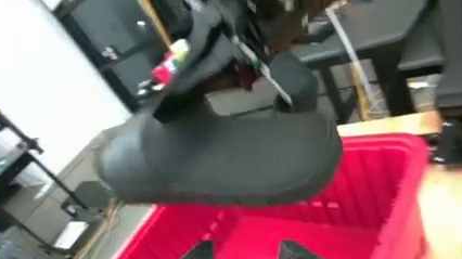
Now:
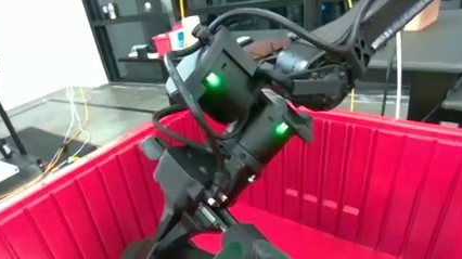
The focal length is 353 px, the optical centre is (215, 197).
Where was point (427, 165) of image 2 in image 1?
[353, 165]
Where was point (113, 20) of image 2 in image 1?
[115, 60]
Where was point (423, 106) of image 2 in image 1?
[386, 73]
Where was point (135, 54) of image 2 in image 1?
[142, 91]
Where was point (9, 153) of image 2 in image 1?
[74, 212]
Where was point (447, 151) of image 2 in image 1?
[360, 154]
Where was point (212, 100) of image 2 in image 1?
moved
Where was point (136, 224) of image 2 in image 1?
out of view
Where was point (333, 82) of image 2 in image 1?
moved
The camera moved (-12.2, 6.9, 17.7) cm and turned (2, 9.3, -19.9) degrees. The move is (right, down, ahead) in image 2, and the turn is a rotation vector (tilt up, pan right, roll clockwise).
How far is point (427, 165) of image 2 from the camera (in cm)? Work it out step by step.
Same point in image 1: (353, 165)
Lens distortion: small
Without the rotation = (353, 165) rotated by (-2, -9.3, 19.9) degrees = (292, 215)
Parallax in x = 292 − 427 = -135 px
Pixels from centre = 292 − 215 = 77 px
Depth = (focal length × move right − pixels from centre × move ahead) ÷ parallax = (353 × (-12.2) − 77 × 17.7) ÷ (-135) = (-4306.6 − 1362.9) ÷ (-135) = -5669.5 ÷ (-135) = 42.0 cm
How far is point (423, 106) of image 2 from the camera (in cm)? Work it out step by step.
Same point in image 1: (386, 73)
Lens distortion: small
Without the rotation = (386, 73) rotated by (-2, -9.3, 19.9) degrees = (346, 145)
Parallax in x = 346 − 423 = -77 px
Pixels from centre = 346 − 215 = 131 px
Depth = (focal length × move right − pixels from centre × move ahead) ÷ parallax = (353 × (-12.2) − 131 × 17.7) ÷ (-77) = (-4306.6 − 2318.7) ÷ (-77) = -6625.3 ÷ (-77) = 86.0 cm
